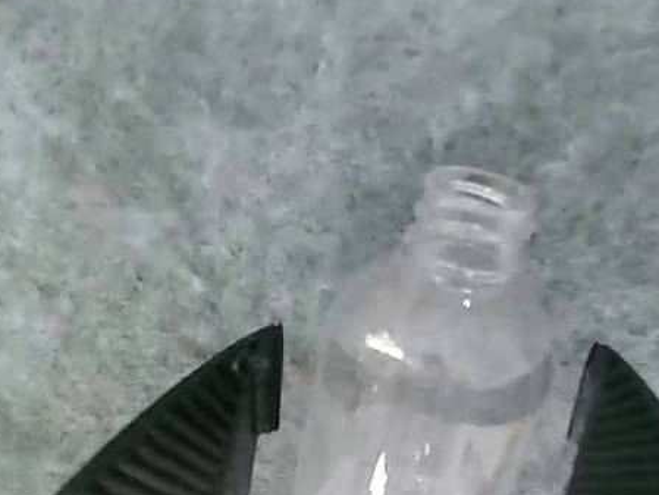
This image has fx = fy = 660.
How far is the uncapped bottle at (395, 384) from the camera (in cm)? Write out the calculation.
Real span ≈ 5.0 cm
Opposite edges: (317, 370), (536, 410)
Apparent span = √((536 − 317)² + (410 − 370)²) = 223 px
Depth = focal length × real span ÷ apparent span = 660 × 5.0 ÷ 223 = 14.8 cm
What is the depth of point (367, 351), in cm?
14.0
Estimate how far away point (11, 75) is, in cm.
12.2
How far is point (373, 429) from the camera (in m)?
0.141
